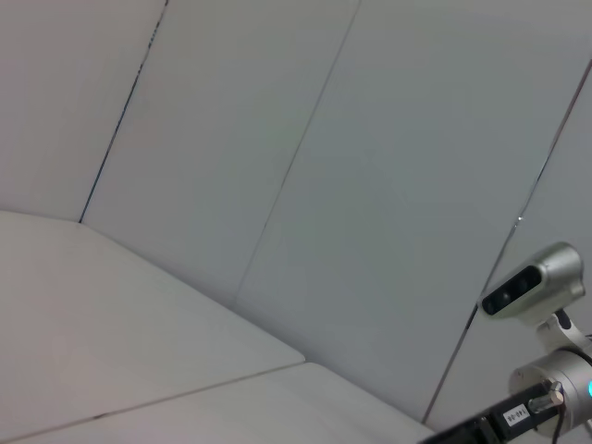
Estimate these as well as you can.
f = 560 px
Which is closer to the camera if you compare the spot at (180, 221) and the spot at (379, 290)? spot at (379, 290)
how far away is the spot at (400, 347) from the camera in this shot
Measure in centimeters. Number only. 87.6
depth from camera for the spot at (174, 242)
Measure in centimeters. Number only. 106.8
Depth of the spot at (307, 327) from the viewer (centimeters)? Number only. 94.3
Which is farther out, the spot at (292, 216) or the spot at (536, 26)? spot at (292, 216)
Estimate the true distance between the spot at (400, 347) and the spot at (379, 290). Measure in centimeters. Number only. 9.1
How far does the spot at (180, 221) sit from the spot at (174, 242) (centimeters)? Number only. 4.2
